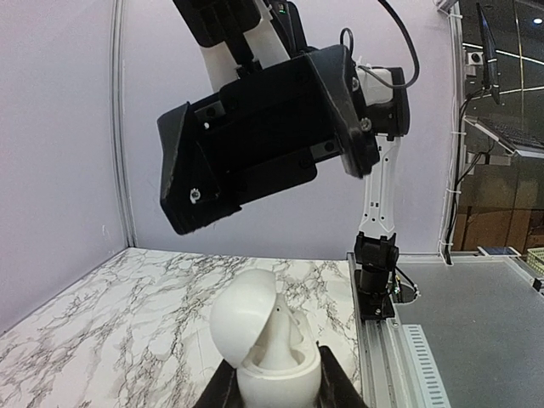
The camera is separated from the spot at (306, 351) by 7 cm.
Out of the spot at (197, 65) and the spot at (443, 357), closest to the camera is the spot at (443, 357).
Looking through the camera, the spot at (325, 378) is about 7 cm away.
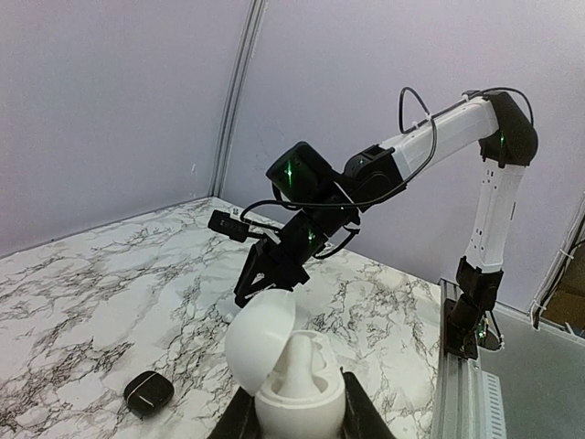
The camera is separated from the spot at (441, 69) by 63 cm.
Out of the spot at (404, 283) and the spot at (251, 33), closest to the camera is the spot at (404, 283).
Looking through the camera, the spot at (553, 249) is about 60 cm away.
